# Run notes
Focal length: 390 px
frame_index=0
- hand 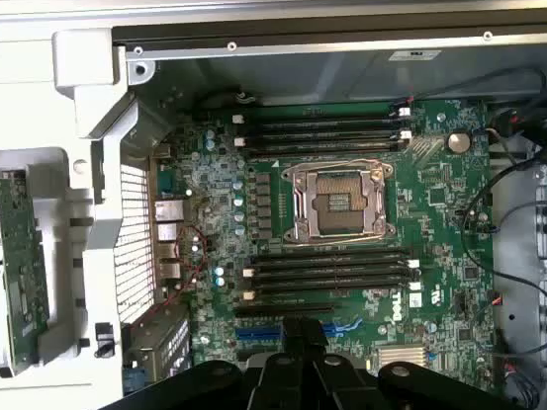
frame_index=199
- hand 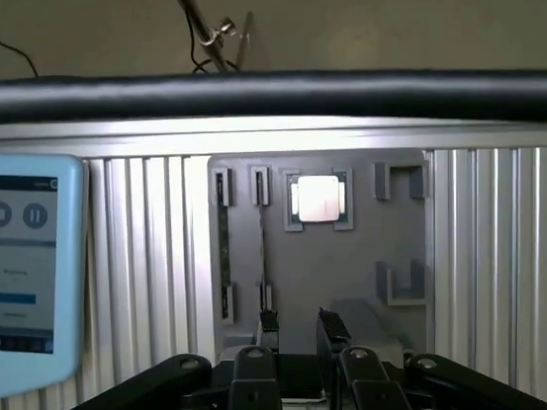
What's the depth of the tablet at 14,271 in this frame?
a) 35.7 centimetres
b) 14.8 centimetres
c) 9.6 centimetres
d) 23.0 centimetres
a
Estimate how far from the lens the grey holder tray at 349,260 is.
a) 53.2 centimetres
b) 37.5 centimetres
b
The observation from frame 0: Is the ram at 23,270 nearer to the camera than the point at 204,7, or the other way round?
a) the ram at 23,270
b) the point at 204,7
a
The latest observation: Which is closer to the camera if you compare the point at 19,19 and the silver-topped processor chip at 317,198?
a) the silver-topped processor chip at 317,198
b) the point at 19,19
a
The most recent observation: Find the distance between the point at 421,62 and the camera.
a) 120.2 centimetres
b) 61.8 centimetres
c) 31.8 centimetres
a
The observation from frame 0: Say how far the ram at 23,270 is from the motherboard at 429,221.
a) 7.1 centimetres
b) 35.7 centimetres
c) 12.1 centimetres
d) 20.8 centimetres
b
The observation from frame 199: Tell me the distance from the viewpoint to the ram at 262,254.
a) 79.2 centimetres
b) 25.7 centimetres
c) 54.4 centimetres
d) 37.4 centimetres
d
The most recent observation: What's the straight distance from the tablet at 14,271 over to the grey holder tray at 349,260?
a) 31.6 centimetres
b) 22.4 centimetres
a
